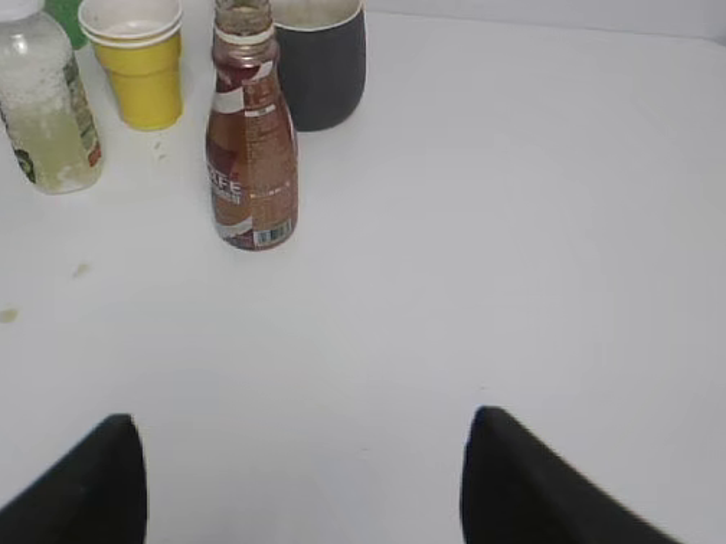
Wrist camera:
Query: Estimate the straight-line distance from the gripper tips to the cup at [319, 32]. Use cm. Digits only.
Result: 41.8
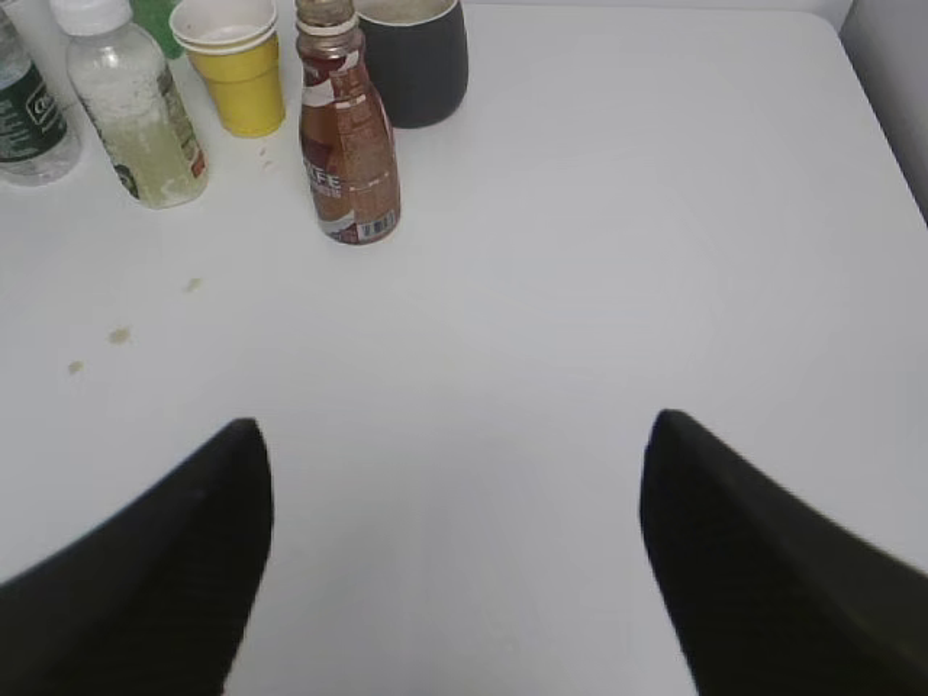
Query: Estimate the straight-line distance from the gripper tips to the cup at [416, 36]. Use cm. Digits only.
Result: 42.2
